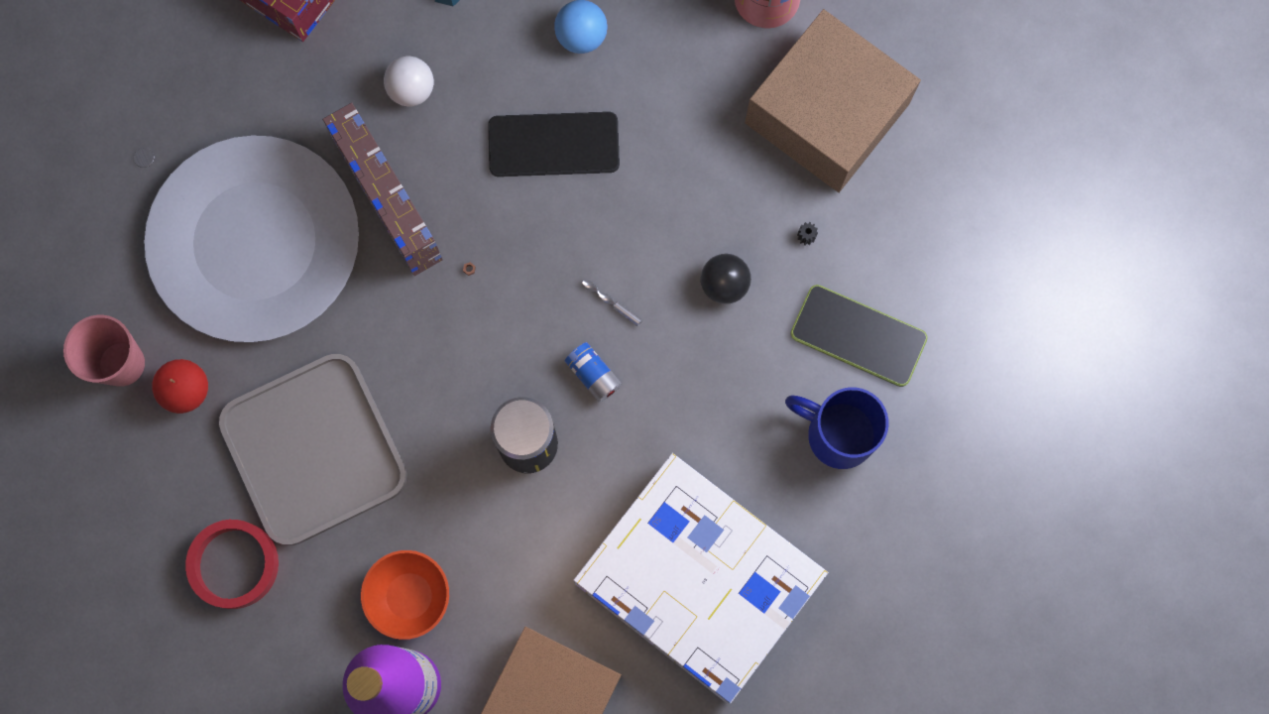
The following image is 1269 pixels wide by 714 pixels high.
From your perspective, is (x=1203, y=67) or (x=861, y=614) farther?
(x=1203, y=67)

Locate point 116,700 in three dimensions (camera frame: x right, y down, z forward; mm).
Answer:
(-559, 371, 1810)

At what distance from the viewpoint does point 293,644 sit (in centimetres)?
182.2

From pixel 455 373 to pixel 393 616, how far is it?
0.908 feet

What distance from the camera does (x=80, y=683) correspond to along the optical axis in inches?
71.38

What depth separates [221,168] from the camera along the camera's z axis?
1.916 meters

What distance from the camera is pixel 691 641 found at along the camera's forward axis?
176.1 cm

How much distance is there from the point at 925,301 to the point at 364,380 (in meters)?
0.639

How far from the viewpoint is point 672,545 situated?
1781 mm

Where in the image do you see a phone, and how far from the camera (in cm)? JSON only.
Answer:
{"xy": [859, 335], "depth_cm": 188.4}

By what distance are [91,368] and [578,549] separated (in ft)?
1.881

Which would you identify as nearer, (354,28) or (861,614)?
(861,614)

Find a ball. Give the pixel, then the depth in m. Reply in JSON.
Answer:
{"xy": [408, 81], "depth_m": 1.892}

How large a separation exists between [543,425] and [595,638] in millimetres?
252

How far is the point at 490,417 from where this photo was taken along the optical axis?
1.872 meters

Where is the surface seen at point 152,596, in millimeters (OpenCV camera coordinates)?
(-527, 261, 1832)

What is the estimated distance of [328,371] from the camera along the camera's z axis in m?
1.879

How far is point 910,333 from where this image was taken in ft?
6.184
